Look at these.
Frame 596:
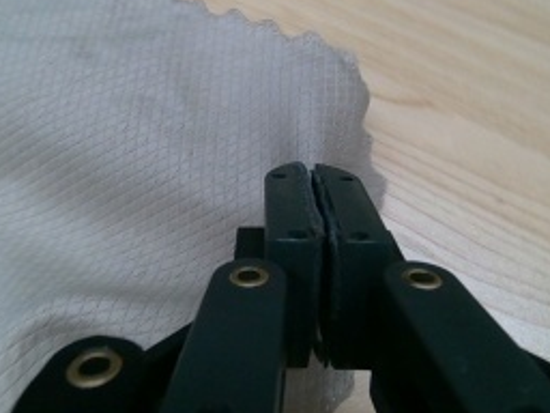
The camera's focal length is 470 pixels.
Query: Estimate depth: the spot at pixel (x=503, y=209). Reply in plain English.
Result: The spot at pixel (x=503, y=209) sits about 6.2 inches away.
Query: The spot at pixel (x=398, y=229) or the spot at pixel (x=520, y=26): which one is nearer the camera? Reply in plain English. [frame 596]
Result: The spot at pixel (x=398, y=229) is in front.
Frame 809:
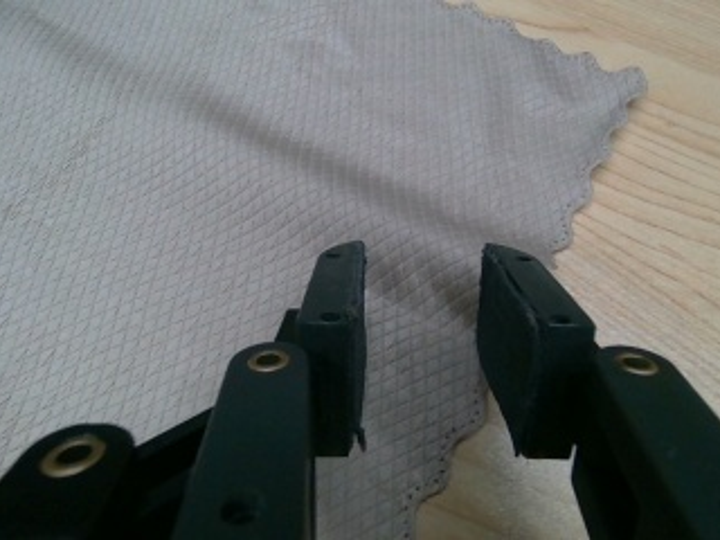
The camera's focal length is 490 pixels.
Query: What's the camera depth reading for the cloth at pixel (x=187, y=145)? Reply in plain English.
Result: 5.4 inches.
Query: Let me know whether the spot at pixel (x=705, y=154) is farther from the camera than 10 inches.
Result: no
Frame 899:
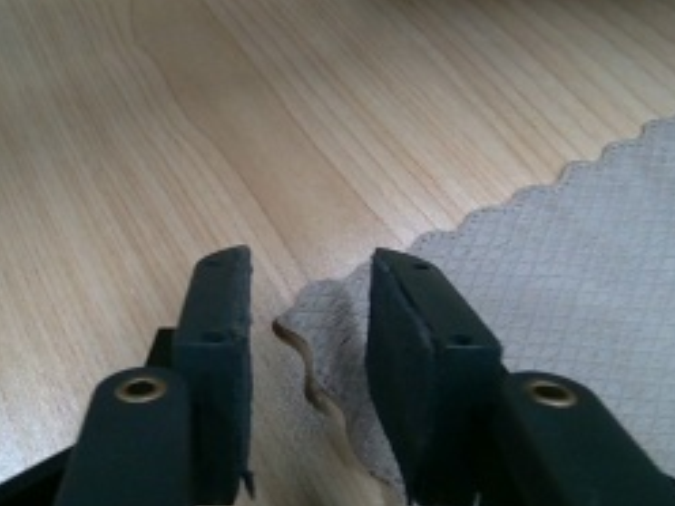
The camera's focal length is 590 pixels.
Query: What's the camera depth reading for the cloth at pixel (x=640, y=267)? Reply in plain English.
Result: 5.2 inches or so.
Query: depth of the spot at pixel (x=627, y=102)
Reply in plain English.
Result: Maybe 6.2 inches.
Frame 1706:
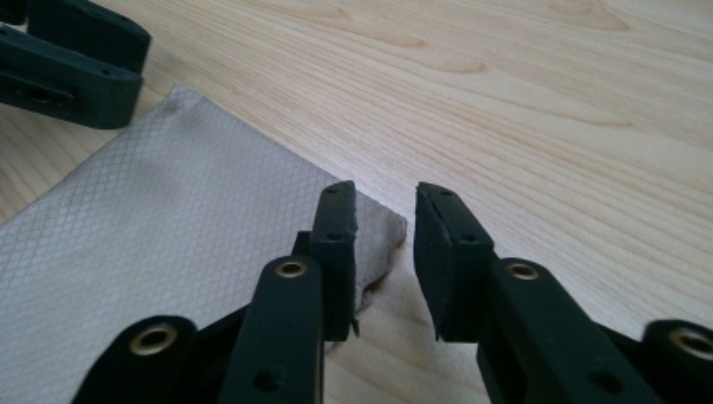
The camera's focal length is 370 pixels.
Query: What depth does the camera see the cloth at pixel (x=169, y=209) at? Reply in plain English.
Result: About 5.7 inches.
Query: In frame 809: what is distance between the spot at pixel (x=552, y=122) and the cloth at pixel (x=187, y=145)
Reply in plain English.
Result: Roughly 4.0 inches in a straight line.
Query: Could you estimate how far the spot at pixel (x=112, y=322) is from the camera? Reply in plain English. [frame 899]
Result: 4.3 inches from the camera.
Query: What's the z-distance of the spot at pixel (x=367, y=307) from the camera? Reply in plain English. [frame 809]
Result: It's 4.5 inches away.
